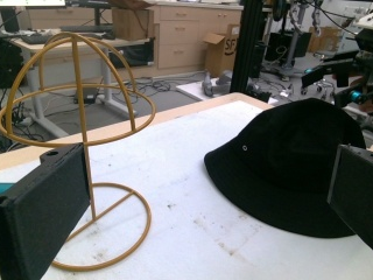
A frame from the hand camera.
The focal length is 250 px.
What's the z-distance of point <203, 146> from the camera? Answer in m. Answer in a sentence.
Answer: From the viewpoint of this photo, point <203, 146> is 0.58 meters away.
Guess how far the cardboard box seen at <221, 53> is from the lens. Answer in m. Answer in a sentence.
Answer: Judging by eye, the cardboard box seen at <221, 53> is 2.95 meters from the camera.
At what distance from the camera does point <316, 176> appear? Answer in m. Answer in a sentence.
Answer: The distance from the camera to point <316, 176> is 0.41 meters.
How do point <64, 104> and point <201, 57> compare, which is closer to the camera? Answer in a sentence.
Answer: Looking at point <64, 104> and point <201, 57>, the camera sits closer to point <64, 104>.
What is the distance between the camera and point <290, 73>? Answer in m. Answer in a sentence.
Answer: The distance between the lens and point <290, 73> is 3.45 meters.
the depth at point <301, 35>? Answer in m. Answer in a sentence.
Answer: Looking through the camera, point <301, 35> is about 3.60 meters away.
